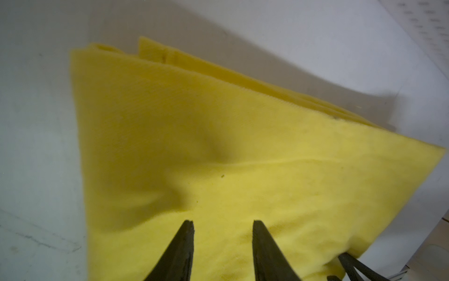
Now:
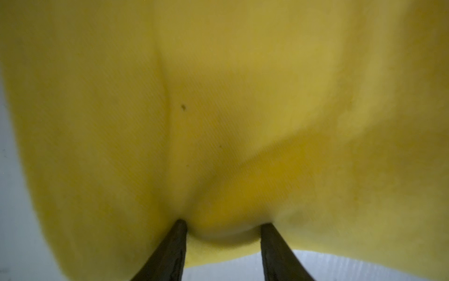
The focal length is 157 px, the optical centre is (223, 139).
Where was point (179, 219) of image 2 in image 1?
moved
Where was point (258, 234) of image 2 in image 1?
on the gripper
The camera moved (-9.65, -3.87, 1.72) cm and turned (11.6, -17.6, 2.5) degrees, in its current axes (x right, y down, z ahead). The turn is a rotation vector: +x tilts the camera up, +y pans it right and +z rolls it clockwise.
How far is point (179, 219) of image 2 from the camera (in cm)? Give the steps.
Same point in image 1: it moved, so can't triangulate
Depth by eye ≈ 9.3 cm
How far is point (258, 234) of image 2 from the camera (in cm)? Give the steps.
Same point in image 1: it moves with the camera, so can't triangulate
Depth by eye ≈ 9.6 cm
